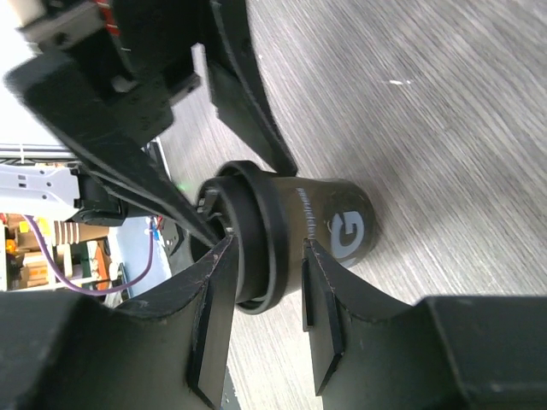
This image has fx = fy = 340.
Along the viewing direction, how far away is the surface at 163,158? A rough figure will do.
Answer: 571 mm from the camera.
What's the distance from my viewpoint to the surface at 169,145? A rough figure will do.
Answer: It's 545 mm away.
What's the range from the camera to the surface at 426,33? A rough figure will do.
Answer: I'd estimate 191 mm.
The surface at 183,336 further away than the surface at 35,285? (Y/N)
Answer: N.
